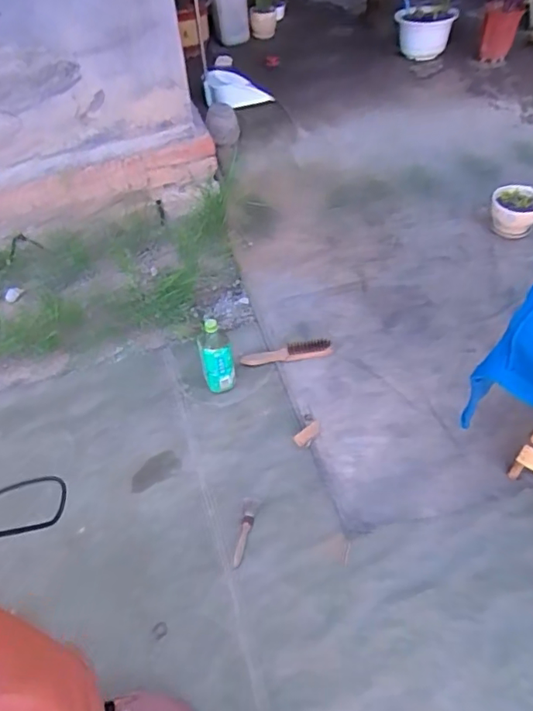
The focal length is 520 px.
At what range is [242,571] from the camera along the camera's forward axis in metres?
1.104

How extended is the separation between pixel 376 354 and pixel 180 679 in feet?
2.885

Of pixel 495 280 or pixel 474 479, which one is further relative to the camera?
pixel 495 280

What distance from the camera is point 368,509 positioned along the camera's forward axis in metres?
1.155

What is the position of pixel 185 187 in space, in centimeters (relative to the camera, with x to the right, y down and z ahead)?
(-28.6, -59.3, 182.9)

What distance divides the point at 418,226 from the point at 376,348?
0.484 m

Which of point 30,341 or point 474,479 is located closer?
point 474,479

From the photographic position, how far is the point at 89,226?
186.2cm

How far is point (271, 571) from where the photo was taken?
43.18 inches

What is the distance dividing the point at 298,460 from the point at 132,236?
1088 millimetres

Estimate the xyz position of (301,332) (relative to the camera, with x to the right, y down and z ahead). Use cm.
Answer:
(10.1, -6.6, 148.9)

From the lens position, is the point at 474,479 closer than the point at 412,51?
Yes

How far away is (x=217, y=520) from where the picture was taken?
3.872 ft

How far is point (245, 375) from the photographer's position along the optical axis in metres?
1.451

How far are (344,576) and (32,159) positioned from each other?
5.348 ft

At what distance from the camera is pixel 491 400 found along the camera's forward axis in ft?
4.221

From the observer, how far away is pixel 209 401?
1407mm

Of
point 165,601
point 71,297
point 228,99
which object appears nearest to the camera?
point 165,601

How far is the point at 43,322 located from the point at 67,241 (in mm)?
415

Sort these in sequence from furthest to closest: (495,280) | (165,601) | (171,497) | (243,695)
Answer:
(495,280) > (171,497) > (165,601) > (243,695)

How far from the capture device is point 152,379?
4.857ft

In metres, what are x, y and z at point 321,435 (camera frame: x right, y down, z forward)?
(0.135, 0.195, 1.271)

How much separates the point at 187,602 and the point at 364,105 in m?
1.708
